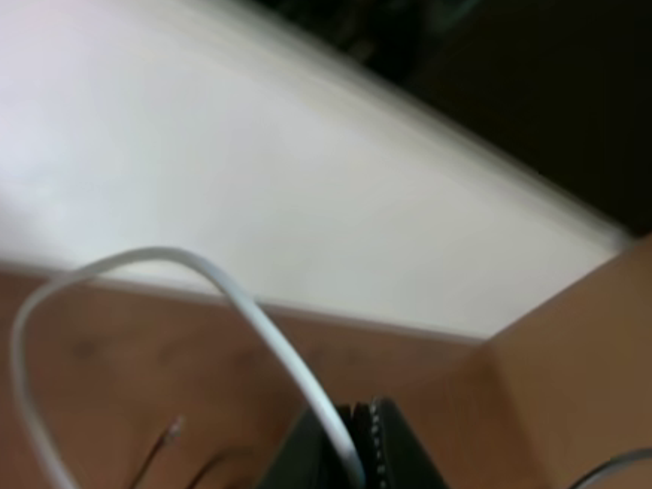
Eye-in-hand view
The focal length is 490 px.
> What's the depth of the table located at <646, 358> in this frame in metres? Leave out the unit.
0.858
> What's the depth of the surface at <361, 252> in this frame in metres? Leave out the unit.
0.724
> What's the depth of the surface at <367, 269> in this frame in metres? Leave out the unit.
0.765
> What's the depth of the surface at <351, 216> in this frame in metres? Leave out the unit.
0.653
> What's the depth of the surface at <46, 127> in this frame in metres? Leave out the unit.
0.450
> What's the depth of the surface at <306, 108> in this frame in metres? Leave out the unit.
0.497
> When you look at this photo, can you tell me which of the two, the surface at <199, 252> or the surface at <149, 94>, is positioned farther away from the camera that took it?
surface at <199, 252>
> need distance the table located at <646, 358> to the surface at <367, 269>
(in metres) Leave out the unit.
0.563
